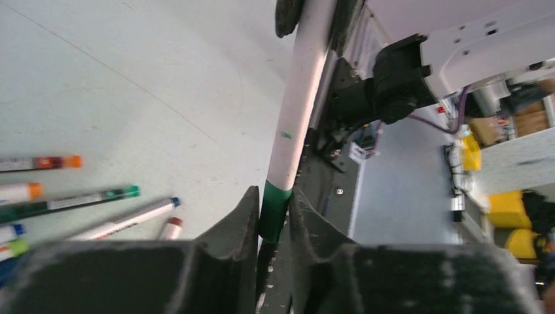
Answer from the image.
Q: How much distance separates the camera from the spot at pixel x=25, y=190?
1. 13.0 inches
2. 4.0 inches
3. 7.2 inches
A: 3
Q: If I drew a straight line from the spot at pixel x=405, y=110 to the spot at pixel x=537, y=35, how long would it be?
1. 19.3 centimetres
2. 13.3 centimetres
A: 2
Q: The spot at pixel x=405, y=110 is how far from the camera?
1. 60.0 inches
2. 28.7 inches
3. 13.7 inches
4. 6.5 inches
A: 3
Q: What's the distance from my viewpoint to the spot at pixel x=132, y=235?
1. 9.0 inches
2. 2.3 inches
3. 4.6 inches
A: 1
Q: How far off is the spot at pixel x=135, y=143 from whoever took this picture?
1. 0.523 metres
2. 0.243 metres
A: 2
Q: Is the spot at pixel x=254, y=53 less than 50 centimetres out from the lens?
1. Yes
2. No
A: 1
